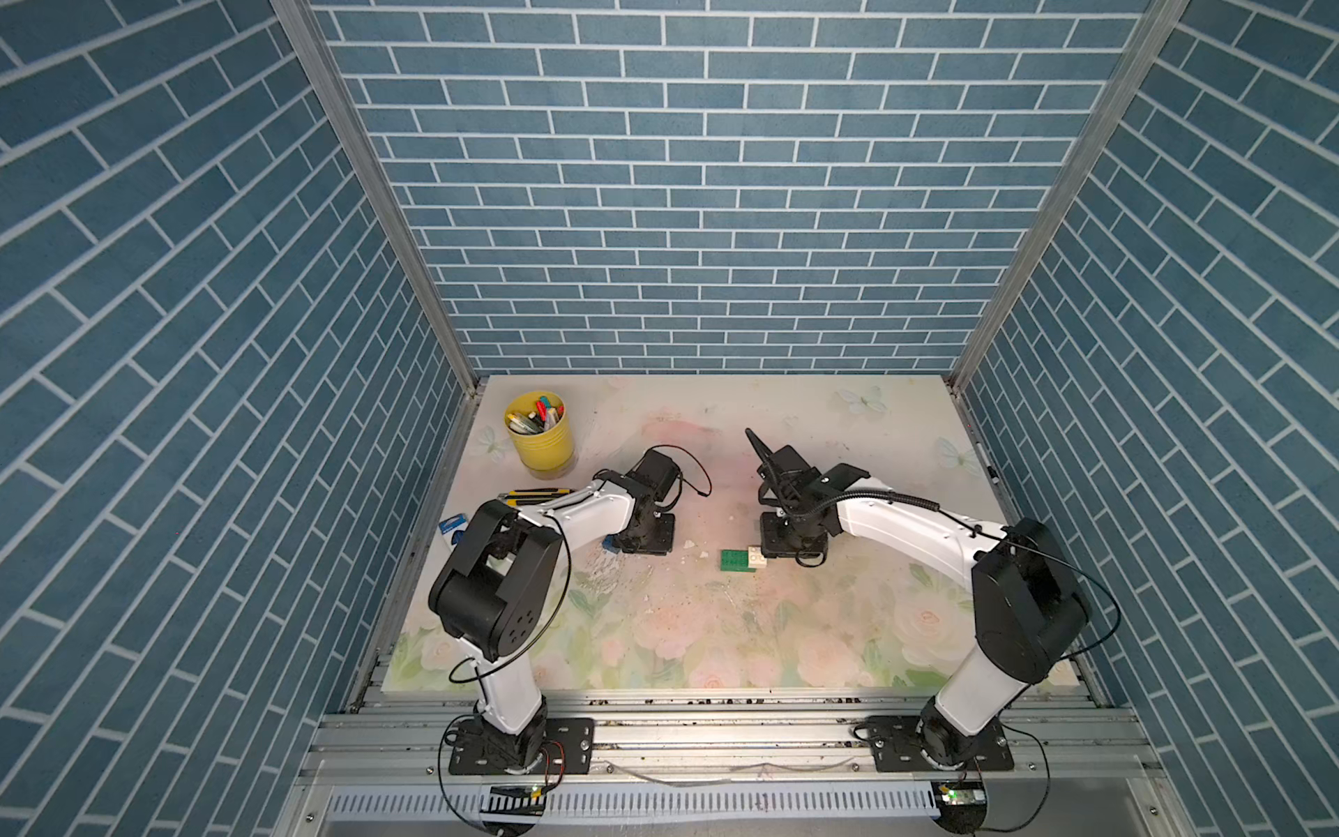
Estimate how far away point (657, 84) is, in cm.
78.5
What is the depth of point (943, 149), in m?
0.87
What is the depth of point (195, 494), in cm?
57.6
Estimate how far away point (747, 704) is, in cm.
82.2
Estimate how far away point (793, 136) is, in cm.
84.3
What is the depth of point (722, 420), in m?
1.17
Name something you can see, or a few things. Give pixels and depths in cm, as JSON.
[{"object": "aluminium mounting rail", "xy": [665, 762], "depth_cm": 74.5}]
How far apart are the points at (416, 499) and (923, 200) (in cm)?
113.6
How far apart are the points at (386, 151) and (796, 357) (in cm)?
89.0
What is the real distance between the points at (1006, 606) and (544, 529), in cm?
43.4
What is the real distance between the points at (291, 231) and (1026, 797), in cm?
132.3
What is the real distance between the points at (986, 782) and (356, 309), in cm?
121.6
